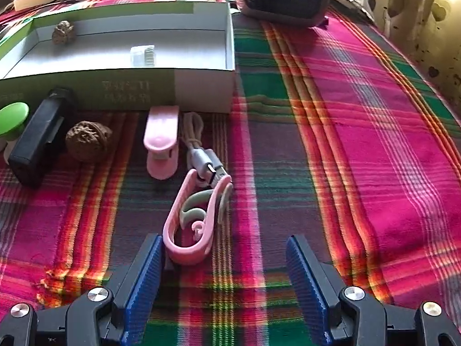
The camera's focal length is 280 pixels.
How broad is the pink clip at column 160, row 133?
1.8 cm
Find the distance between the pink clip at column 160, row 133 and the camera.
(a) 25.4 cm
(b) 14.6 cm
b
